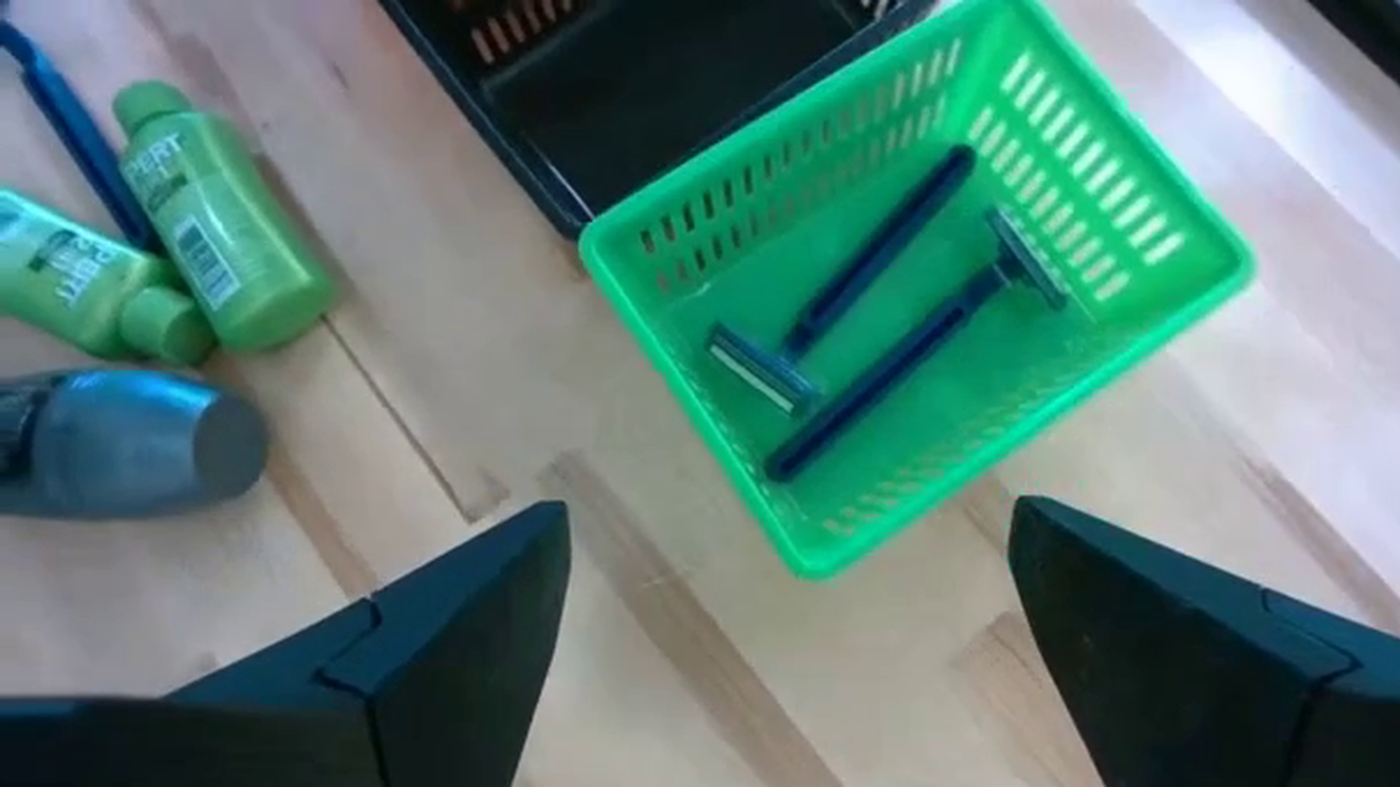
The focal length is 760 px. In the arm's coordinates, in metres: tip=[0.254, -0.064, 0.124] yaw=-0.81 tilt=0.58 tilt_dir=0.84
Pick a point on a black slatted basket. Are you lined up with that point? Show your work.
Black slatted basket: pixel (598, 84)
Where the gripper would land: (796, 563)
Offset right in the image ≈ -0.069 m
Offset up in the image ≈ 0.172 m
Image right, in the arm's axes = (cos(yaw), sin(yaw)) = (cos(-0.81), sin(-0.81)) = (0.689, -0.724)
Image up, in the arm's axes = (-sin(yaw), cos(yaw)) = (0.724, 0.689)
Move = offset right × image right + offset up × image up = -0.069 × (0.689, -0.724) + 0.172 × (0.724, 0.689) = (0.077, 0.168) m
Goal = tip + move = (0.254, -0.064) + (0.077, 0.168) = (0.331, 0.104) m
Length of the move = √(0.077² + 0.168²) = 0.185 m
Lined up (within 0.02 m)? 0.185 ≥ 0.02, so no
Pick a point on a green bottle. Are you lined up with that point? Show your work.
Green bottle: pixel (255, 274)
Where the gripper would land: (796, 563)
Offset right in the image ≈ -0.167 m
Offset up in the image ≈ 0.089 m
Image right, in the arm's axes = (cos(yaw), sin(yaw)) = (cos(-0.81), sin(-0.81)) = (0.689, -0.724)
Image up, in the arm's axes = (-sin(yaw), cos(yaw)) = (0.724, 0.689)
Move = offset right × image right + offset up × image up = -0.167 × (0.689, -0.724) + 0.089 × (0.724, 0.689) = (-0.051, 0.182) m
Goal = tip + move = (0.254, -0.064) + (-0.051, 0.182) = (0.203, 0.118) m
Length of the move = √((-0.051)² + 0.182²) = 0.189 m
Lined up (within 0.02 m)? 0.189 ≥ 0.02, so no
